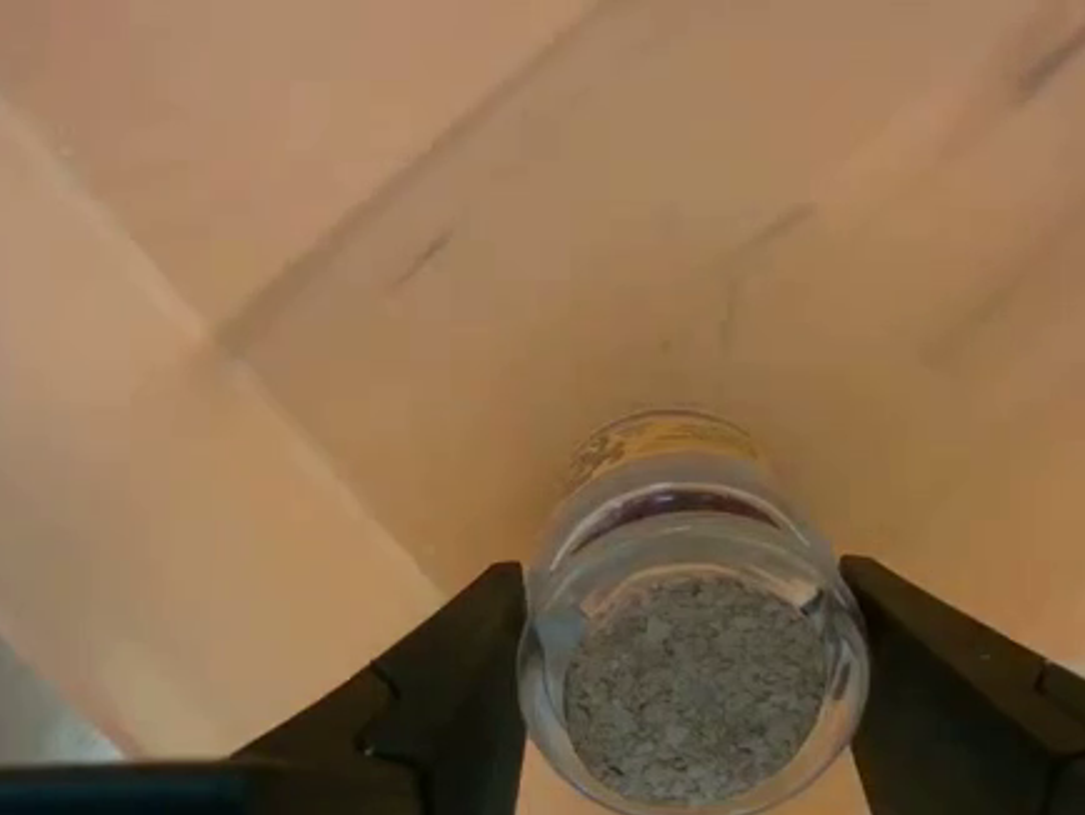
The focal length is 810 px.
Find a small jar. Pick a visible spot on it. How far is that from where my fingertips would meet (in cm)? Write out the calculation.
Where the fingertips would meet: pixel (689, 599), depth: about 11.0 cm
Small jar: pixel (673, 511), depth: about 8.9 cm
Ahead = object depth - fingertip depth = 8.9 - 11.0 = -2.1 cm
Right of the fingertips: about -0.4 cm
Down from the fingertips: about -1.3 cm
Straight-line distance = sqrt(ahead^2 + right^2 + down^2) = sqrt((-2.1)^2 + (-0.4)^2 + (-1.3)^2) = 2.5 cm
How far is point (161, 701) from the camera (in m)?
0.145
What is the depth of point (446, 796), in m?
0.065
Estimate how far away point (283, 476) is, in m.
0.138
